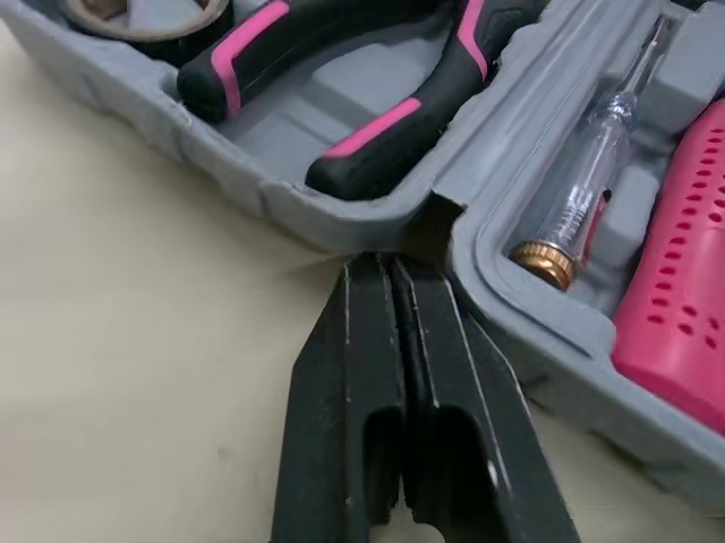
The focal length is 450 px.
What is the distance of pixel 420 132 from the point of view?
9.7 centimetres

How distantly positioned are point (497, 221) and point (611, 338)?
2.7cm

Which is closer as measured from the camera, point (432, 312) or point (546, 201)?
point (432, 312)

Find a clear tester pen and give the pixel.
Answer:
[577,192]

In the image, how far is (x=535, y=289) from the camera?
0.08 m

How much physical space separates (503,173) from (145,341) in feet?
0.26

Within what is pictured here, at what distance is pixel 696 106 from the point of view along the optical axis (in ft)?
0.38

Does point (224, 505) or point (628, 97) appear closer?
point (224, 505)

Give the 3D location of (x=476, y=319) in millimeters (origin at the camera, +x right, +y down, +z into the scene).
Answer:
(19, 8, 75)

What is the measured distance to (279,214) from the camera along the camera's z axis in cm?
8.7

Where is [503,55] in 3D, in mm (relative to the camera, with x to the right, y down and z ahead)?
(35, -54, 110)

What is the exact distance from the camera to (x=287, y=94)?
0.11m

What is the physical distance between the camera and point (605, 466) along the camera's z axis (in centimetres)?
8.5

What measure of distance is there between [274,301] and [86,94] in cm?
6.9

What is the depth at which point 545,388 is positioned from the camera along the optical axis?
8.1cm

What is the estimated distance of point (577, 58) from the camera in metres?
0.11

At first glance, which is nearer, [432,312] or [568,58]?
[432,312]
